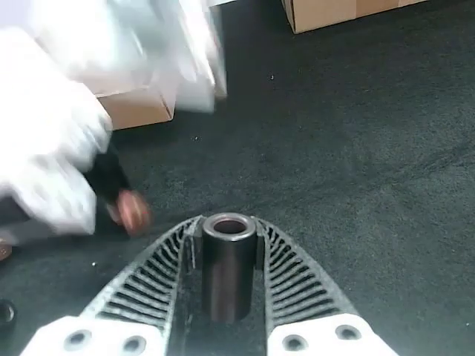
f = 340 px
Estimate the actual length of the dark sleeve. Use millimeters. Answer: 42 mm.
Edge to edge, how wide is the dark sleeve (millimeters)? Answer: 19 mm.
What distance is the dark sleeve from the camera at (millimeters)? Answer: 120 mm.
